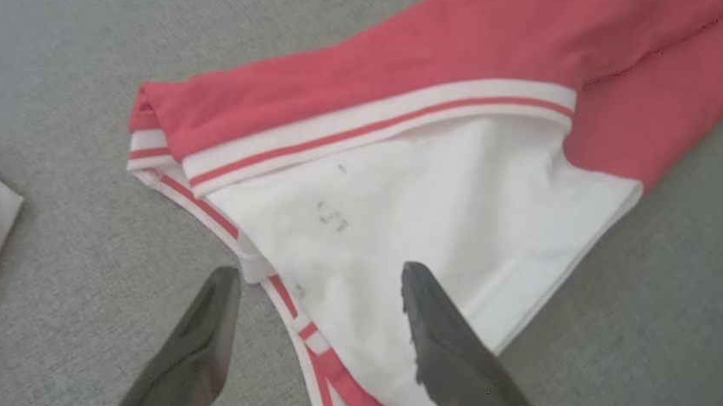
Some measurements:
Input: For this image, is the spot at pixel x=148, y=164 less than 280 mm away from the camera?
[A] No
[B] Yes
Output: [B] Yes
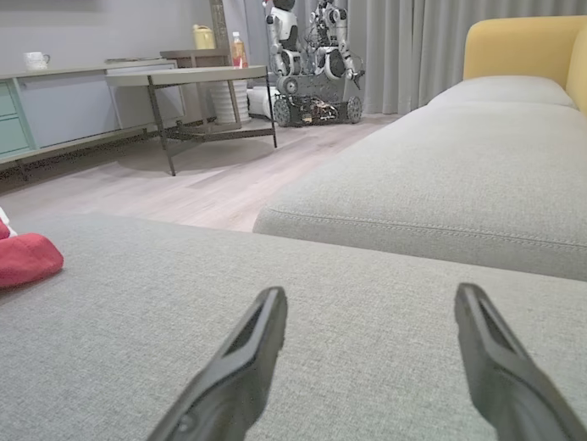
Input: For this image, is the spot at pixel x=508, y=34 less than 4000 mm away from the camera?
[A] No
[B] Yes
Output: [B] Yes
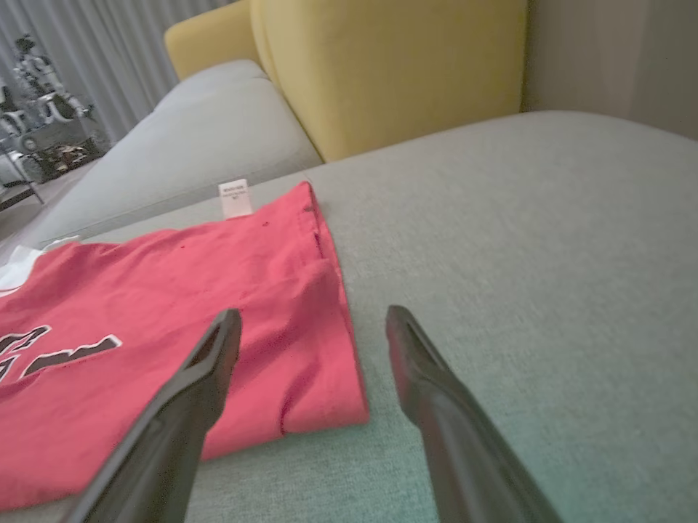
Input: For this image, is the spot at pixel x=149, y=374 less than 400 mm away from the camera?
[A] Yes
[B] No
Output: [A] Yes
